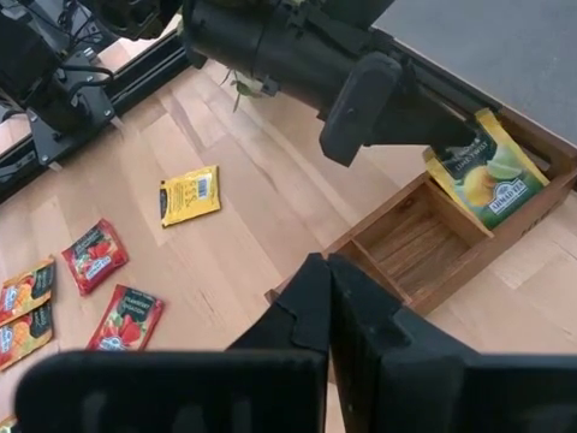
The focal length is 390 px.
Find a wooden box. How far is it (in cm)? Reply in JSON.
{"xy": [420, 244], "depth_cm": 33.6}
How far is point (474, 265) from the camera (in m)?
0.29
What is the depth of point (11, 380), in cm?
40.8
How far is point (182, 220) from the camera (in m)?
0.44
